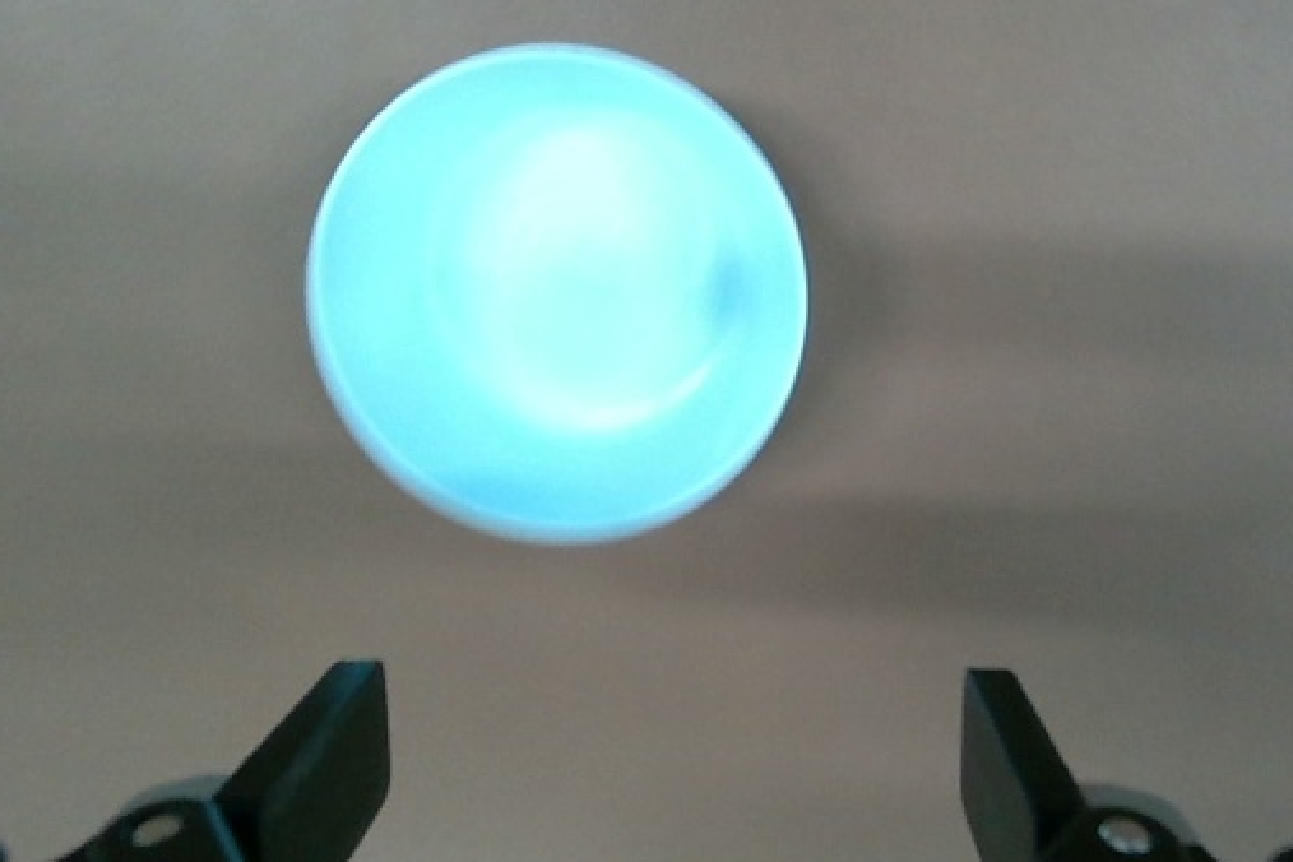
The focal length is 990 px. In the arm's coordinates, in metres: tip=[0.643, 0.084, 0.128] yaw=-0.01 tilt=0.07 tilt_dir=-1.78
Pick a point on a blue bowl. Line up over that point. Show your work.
Blue bowl: pixel (557, 302)
Going straight down, the gripper lands at: (706, 507)
Gap right in the picture: about -0.042 m
Gap up in the picture: about 0.047 m
Picture right, in the arm's axes = (cos(yaw), sin(yaw)) = (cos(-0.01), sin(-0.01)) = (1.000, -0.010)
Picture up, in the arm's axes = (-sin(yaw), cos(yaw)) = (0.010, 1.000)
Move = gap right * picture right + gap up * picture up = -0.042 * (1.000, -0.010) + 0.047 * (0.010, 1.000) = (-0.042, 0.047) m
New position = tip + move = (0.643, 0.084) + (-0.042, 0.047) = (0.601, 0.131) m
Distance to move = sqrt((-0.042)^2 + 0.047^2) = 0.063 m
Already lined up (within 0.02 m)? 0.063 >= 0.02, so no
